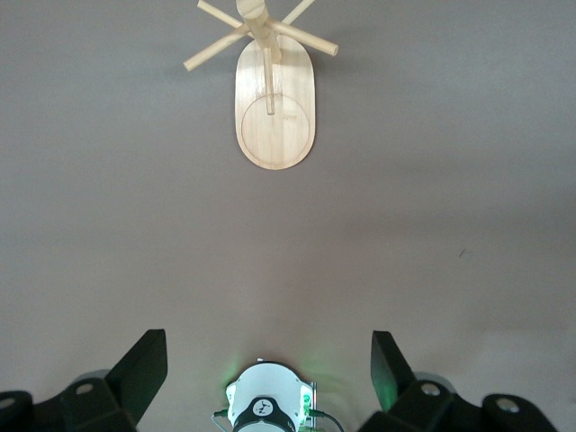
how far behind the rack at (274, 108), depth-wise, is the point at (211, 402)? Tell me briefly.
The point at (211, 402) sits 0.206m further back.

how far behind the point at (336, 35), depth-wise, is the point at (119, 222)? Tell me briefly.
The point at (119, 222) sits 0.103m further back.

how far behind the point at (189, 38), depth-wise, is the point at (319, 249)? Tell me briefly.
The point at (319, 249) sits 0.100m further back.

